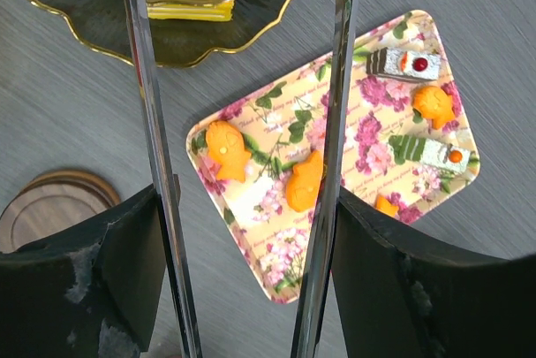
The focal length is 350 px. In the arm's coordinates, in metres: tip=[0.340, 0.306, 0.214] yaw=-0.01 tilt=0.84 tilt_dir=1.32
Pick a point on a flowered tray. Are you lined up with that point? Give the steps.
Flowered tray: at (280, 119)
Going straight down, the gripper lands at: (202, 151)
Gap right in the image ≈ 0.078 m
Gap up in the image ≈ 0.030 m
Image right, in the arm's axes = (cos(yaw), sin(yaw)) = (cos(-0.01), sin(-0.01)) = (1.000, -0.010)
Image up, in the arm's axes = (-sin(yaw), cos(yaw)) = (0.010, 1.000)
Move = gap right · image right + gap up · image up = 0.078 · (1.000, -0.010) + 0.030 · (0.010, 1.000) = (0.078, 0.029) m
New position = tip + move = (0.340, 0.306) + (0.078, 0.029) = (0.418, 0.335) m
Distance to move = √(0.078² + 0.029²) = 0.083 m
Lined up (within 0.02 m)? 0.083 ≥ 0.02, so no
